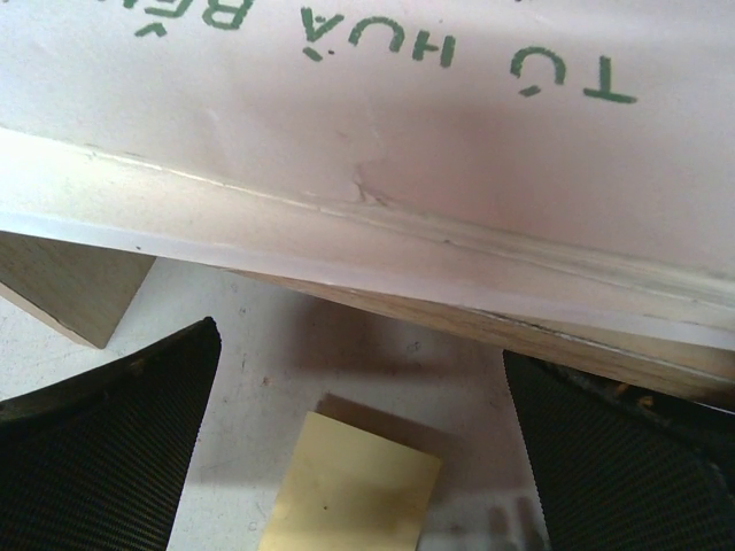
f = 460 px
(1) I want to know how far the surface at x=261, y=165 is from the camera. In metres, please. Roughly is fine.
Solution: Maybe 0.06 metres.
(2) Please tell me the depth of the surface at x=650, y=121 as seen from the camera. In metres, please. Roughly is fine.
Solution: Roughly 0.07 metres.
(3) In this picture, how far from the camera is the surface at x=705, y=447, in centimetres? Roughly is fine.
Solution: 6 centimetres or so.
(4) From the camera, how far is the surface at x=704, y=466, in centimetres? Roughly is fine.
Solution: Looks like 6 centimetres.
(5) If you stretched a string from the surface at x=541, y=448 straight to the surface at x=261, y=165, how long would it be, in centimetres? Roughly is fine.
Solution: Straight line: 10 centimetres.
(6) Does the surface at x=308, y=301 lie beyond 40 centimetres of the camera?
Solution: No.
